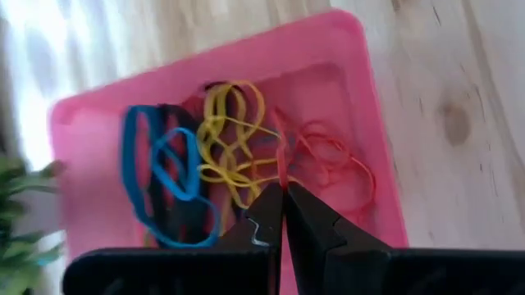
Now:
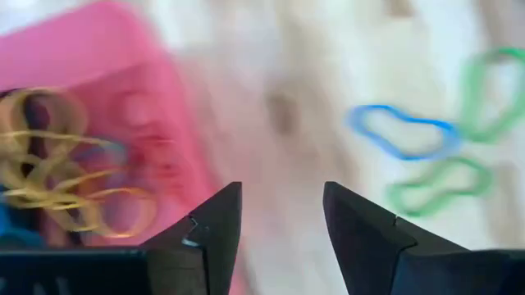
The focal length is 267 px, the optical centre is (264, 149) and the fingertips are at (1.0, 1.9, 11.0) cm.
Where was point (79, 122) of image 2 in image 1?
[260, 111]
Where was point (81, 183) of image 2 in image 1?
[251, 167]
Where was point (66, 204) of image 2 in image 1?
[240, 183]
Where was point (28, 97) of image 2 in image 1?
[230, 88]
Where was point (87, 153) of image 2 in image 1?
[260, 142]
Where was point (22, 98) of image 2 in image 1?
[227, 89]
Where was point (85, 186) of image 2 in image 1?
[254, 170]
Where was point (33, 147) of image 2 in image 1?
[222, 132]
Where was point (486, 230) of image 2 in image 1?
out of view
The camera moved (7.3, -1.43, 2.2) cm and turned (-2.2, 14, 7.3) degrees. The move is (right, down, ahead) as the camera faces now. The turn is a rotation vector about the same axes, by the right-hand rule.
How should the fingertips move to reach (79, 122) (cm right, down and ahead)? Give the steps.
Match in image 1: (260, 111)
Lens distortion: small
Corrected for the turn = (260, 111) rotated by (2.2, -14, -7.3) degrees = (187, 104)
Disparity in x = 187 - 79 = 108 px
Pixels from centre = 187 - 264 = -77 px
Depth = (focal length * move right - pixels from centre * move ahead) / disparity = (267 * 7.3 - (-77) * 2.2) / 108 = (1949.1 - (-169.4)) / 108 = 2118.5 / 108 = 19.6 cm
Right of the camera = (x - centre x) * depth / focal length = (79 - 264) * 19.6 / 267 = -13.6 cm
Down from the camera = (y - centre y) * depth / focal length = (122 - 149) * 19.6 / 267 = -2.0 cm
Offset = (right, down, depth) - fingertips = (-13.6, -2.0, 19.6) - (1.0, 1.9, 11.0) = (-14.6, -3.9, 8.6) cm
Is that point where the fingertips would close? no
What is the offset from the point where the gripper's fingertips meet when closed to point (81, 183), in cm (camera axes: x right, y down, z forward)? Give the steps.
Match in image 1: (251, 167)
Lens distortion: small
Corrected for the turn = (251, 167) rotated by (2.2, -14, -7.3) degrees = (186, 163)
Disparity in x = 186 - 81 = 105 px
Pixels from centre = 186 - 264 = -78 px
Depth = (focal length * move right - pixels from centre * move ahead) / disparity = (267 * 7.3 - (-78) * 2.2) / 105 = (1949.1 - (-171.6)) / 105 = 2120.7 / 105 = 20.2 cm
Right of the camera ≈ -14.0 cm
Down from the camera ≈ 2.6 cm
Offset = (right, down, depth) - fingertips = (-14.0, 2.6, 20.2) - (1.0, 1.9, 11.0) = (-15.0, 0.7, 9.2) cm
Is that point where the fingertips would close? no
